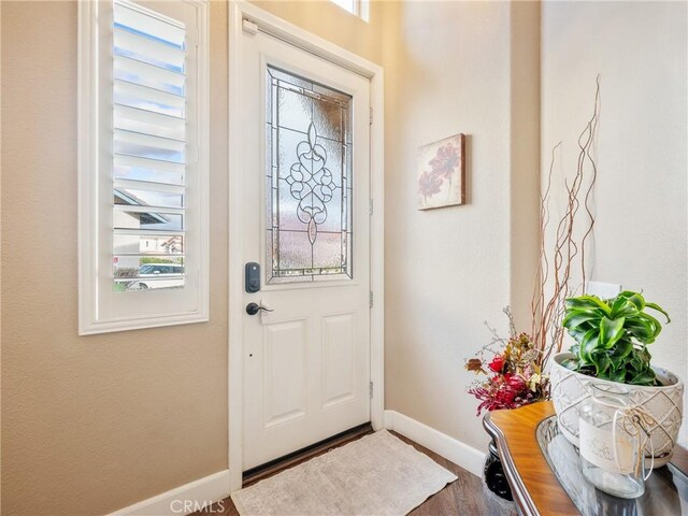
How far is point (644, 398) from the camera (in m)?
0.695
